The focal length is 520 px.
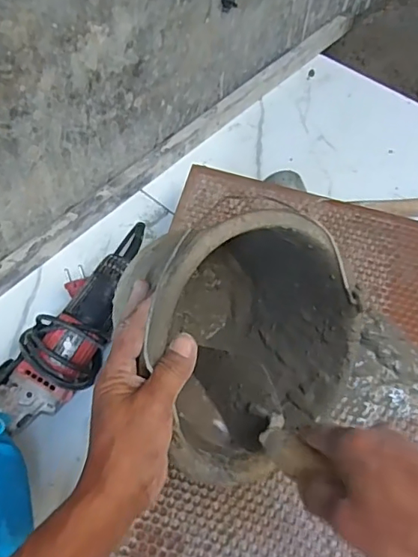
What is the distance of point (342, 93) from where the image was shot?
972mm

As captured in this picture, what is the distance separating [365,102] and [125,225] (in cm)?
50.8

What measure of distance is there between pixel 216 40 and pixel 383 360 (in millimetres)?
547

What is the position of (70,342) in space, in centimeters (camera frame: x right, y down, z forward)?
(-16.0, 7.4, 60.3)

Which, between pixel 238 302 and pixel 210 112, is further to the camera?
pixel 210 112

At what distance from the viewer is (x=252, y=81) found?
3.075 feet

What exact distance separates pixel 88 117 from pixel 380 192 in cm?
47.1

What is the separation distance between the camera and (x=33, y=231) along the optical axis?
29.26 inches

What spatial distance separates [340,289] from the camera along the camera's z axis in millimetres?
470

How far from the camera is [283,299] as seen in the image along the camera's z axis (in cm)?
54.1

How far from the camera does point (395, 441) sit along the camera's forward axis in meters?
0.32

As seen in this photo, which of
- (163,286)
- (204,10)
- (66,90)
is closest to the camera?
(163,286)

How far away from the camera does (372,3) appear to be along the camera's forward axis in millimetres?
1155

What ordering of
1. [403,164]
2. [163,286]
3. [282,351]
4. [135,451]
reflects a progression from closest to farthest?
[135,451] → [163,286] → [282,351] → [403,164]

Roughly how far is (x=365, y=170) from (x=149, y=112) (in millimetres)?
368

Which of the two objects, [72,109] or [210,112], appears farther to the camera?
[210,112]

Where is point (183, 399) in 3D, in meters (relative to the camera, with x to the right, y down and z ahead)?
(-0.025, 0.115, 0.499)

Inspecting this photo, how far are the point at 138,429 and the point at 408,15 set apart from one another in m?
1.23

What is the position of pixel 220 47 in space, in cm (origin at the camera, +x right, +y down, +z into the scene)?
(1.9, -37.5, 83.0)

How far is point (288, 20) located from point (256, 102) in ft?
0.52

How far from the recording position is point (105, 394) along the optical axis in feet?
1.14

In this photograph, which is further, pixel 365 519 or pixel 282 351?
pixel 282 351

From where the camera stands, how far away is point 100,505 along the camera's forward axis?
0.32 m
